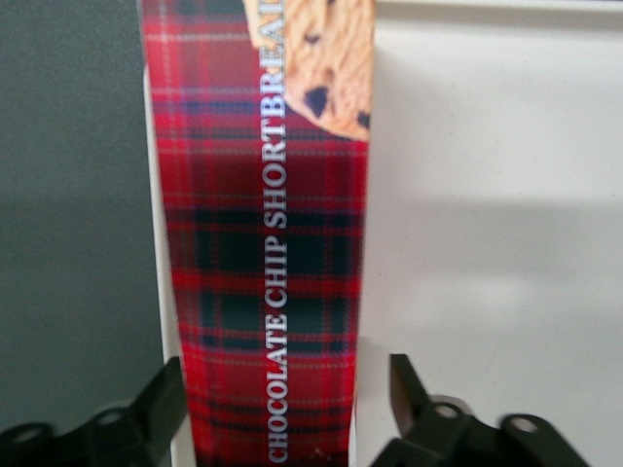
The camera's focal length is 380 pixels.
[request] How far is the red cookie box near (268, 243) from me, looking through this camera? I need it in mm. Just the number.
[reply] 83
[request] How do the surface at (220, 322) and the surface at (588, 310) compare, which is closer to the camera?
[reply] surface at (220, 322)
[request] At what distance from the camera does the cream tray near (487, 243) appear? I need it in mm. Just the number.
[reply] 155
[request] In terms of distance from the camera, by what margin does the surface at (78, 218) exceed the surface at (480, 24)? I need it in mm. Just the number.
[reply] 30
